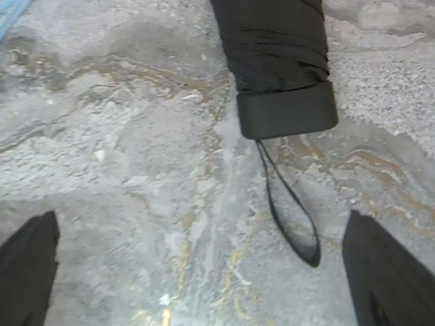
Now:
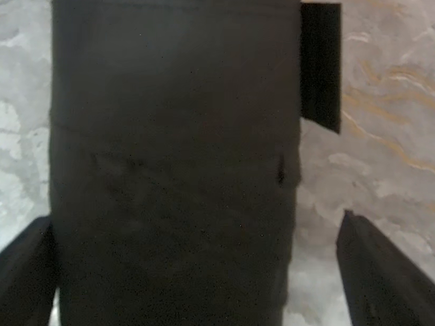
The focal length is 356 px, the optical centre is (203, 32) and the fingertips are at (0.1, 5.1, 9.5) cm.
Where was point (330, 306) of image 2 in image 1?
[361, 13]
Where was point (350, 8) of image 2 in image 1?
out of view
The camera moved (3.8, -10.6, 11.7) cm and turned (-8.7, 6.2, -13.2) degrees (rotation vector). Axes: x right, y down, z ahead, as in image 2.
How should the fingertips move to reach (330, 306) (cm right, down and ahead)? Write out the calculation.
Same point in image 1: (361, 13)
Lens distortion: small
Without the rotation = (361, 13) rotated by (8.7, -6.2, 13.2) degrees = (325, -8)
Parallax in y = -8 - 306 = -314 px
Pixels from centre = -8 - 32 = -40 px
Depth = (focal length · move down - pixels from centre · move ahead) / parallax = (356 · (-10.6) - (-40) · 11.7) / (-314) = (-3773.6 - (-468)) / (-314) = -3305.6 / (-314) = 10.5 cm
Right of the camera ≈ 3.8 cm
Down from the camera ≈ 7.6 cm
From the fingertips = (right, down, depth) - fingertips = (3.8, 7.6, 10.5) - (0.1, 5.1, 9.5) = (3.7, 2.5, 1.0) cm
If I closed now, would that point be between the fingertips? no
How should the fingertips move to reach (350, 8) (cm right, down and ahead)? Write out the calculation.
Same point in image 1: out of view, so can't triangulate
Estimated depth ≈ 11.5 cm
Right of the camera = (x - centre x) · depth / focal length = (350 - 203) · 11.5 / 356 = 4.7 cm
Down from the camera = (y - centre y) · depth / focal length = (8 - 32) · 11.5 / 356 = -0.8 cm
From the fingertips = (right, down, depth) - fingertips = (4.7, -0.8, 11.5) - (0.1, 5.1, 9.5) = (4.6, -5.9, 2.0) cm
If I closed now, would that point be between the fingertips? no
